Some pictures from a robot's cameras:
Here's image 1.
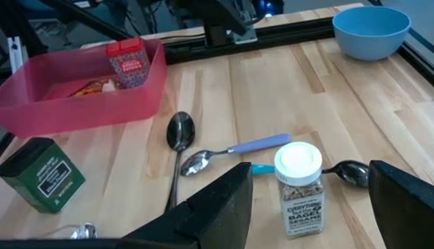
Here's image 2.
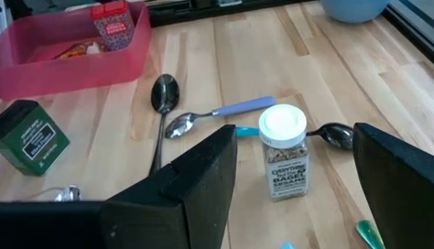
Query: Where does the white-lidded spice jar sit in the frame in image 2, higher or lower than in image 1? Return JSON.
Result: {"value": "higher"}
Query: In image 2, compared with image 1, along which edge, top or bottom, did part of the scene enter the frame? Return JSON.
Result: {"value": "bottom"}
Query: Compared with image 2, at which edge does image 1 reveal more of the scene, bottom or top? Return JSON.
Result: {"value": "top"}
